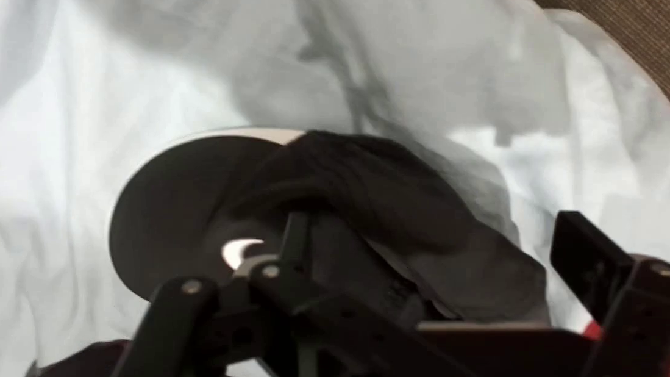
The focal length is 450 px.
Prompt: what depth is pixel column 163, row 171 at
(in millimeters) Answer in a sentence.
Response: From the viewpoint of this photo, pixel column 163, row 171 is 232 millimeters away.

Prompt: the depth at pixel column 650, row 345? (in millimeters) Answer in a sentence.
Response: Looking through the camera, pixel column 650, row 345 is about 81 millimeters away.

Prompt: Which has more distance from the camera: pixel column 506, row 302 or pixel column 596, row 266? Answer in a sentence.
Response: Of the two, pixel column 596, row 266 and pixel column 506, row 302, the farther is pixel column 506, row 302.

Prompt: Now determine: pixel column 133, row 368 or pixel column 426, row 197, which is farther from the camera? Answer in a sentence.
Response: Given pixel column 133, row 368 and pixel column 426, row 197, the farther one from the lens is pixel column 426, row 197.

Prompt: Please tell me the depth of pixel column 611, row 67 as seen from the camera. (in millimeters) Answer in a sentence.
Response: The distance between the camera and pixel column 611, row 67 comes out to 241 millimeters.

